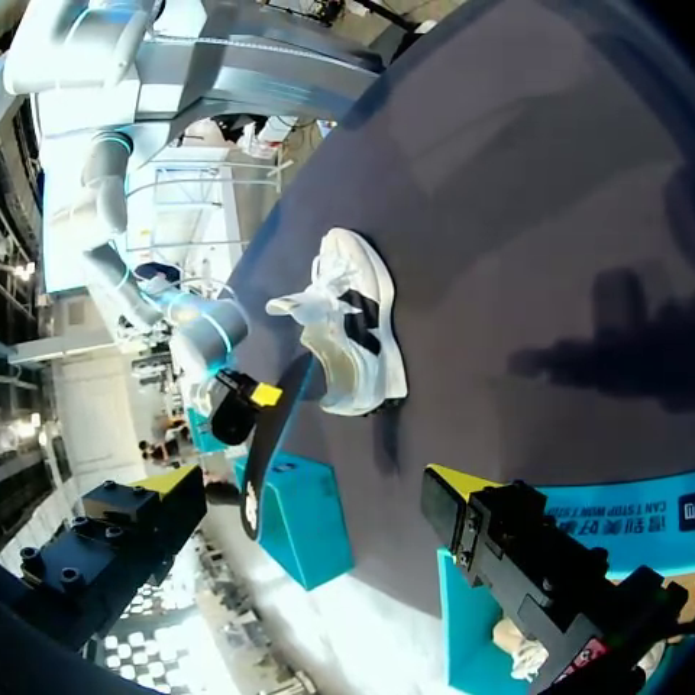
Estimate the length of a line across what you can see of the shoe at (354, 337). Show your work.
True size ~ 23.8 cm
Endpoints: (312, 265), (390, 399)
Apparent size = sqrt((390 - 312)**2 + (399 - 265)**2) = 155 px
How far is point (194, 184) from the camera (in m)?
3.10
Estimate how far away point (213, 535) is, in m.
7.00
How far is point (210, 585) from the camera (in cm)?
608.6
